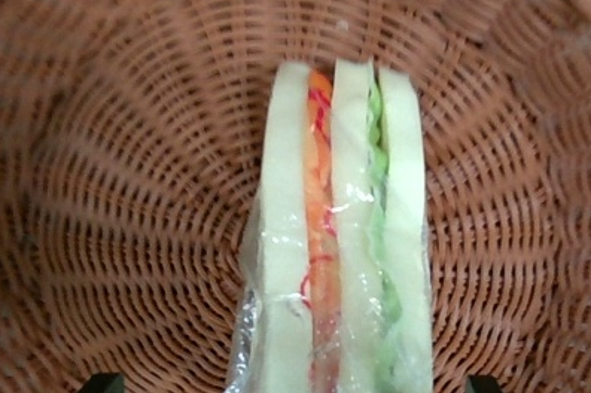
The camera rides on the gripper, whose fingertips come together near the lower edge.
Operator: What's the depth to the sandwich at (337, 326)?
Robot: Around 15cm.
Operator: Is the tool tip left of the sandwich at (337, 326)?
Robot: Yep.
